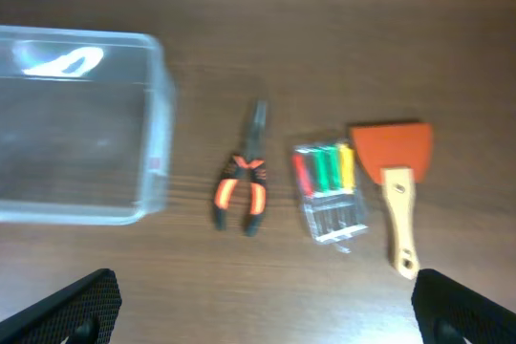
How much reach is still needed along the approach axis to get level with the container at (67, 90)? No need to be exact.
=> Estimated 0.33 meters.
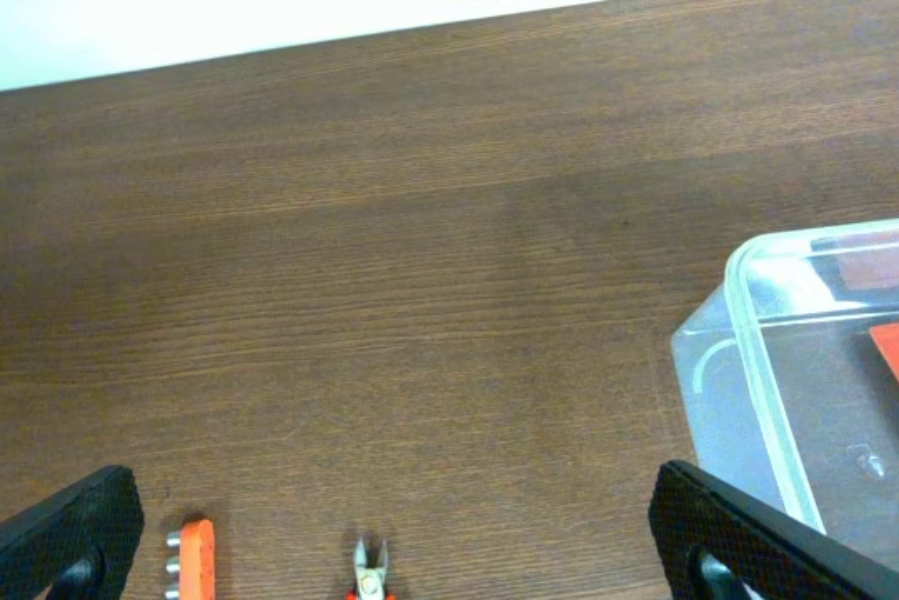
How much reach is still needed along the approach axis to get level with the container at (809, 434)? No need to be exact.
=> Estimated 0.15 meters.
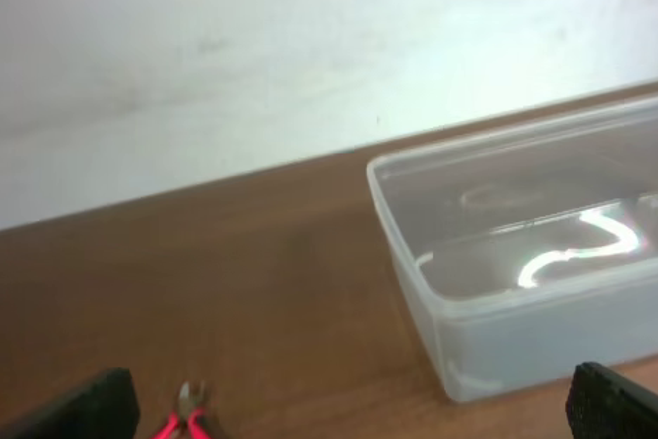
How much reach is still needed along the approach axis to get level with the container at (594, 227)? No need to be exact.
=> Estimated 0.31 meters.
